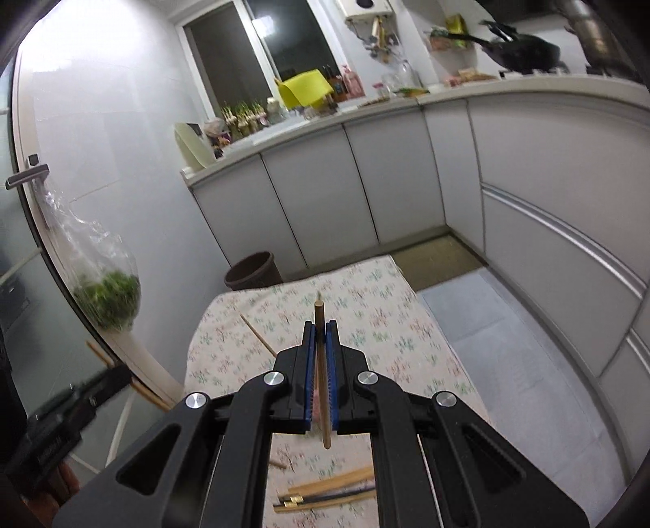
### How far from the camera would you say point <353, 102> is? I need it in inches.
53.6in

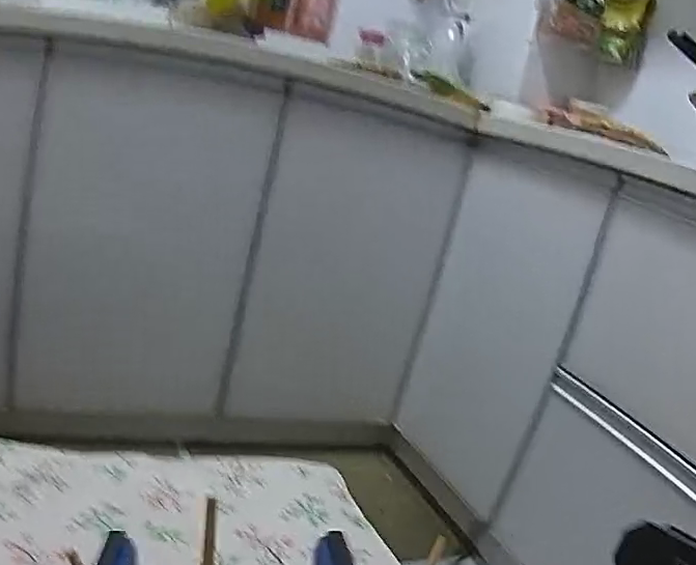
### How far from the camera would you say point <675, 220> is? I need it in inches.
32.7in

